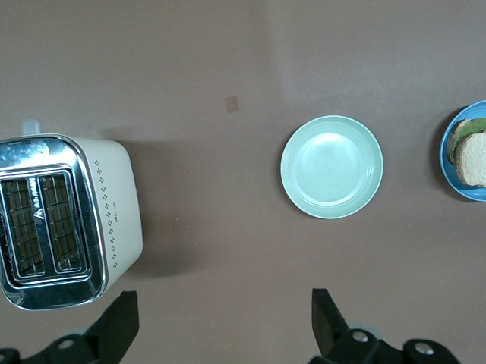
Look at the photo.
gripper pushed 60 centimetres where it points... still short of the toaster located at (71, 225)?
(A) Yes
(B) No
B
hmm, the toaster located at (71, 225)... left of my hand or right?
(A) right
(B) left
B
